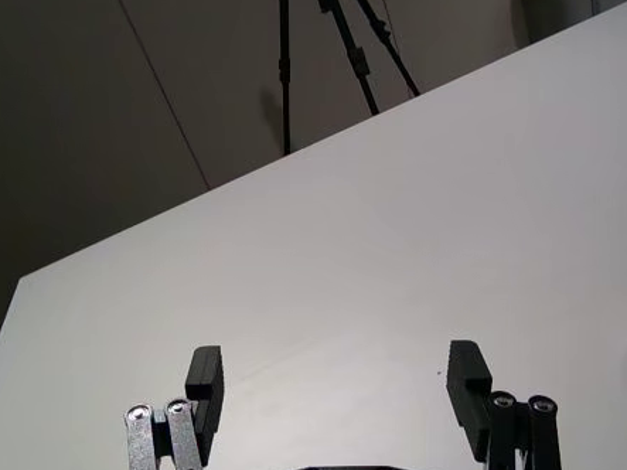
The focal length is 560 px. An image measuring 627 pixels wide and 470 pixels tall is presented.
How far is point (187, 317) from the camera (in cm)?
68.3

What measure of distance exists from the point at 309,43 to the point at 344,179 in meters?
2.70

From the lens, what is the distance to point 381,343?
1.670 feet

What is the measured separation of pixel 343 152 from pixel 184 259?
0.32 m

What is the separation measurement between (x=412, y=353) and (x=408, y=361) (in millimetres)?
11

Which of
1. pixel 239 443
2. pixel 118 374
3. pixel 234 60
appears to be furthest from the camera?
pixel 234 60

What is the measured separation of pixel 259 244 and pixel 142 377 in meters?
0.24

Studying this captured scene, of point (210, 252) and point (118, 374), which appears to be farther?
point (210, 252)

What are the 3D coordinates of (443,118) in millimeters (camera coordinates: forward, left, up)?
(887, -208, 187)

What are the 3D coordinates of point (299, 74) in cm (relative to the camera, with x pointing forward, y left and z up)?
(339.9, 8.7, 98.8)

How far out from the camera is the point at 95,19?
2930 mm

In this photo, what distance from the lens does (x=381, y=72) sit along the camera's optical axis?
3683 millimetres

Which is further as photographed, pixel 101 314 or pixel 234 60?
pixel 234 60

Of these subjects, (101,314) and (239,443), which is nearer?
(239,443)

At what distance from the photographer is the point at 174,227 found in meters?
0.96

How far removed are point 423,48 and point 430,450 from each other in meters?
3.96

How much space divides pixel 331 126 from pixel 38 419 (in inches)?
126.88

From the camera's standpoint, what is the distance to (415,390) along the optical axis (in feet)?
1.47

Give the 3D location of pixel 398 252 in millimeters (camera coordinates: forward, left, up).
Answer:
(621, -94, -19)

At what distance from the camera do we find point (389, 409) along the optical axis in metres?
0.44

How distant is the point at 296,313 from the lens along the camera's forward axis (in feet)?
1.97

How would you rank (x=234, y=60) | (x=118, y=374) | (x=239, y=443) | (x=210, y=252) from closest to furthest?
1. (x=239, y=443)
2. (x=118, y=374)
3. (x=210, y=252)
4. (x=234, y=60)

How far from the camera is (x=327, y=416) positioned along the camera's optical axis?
459mm
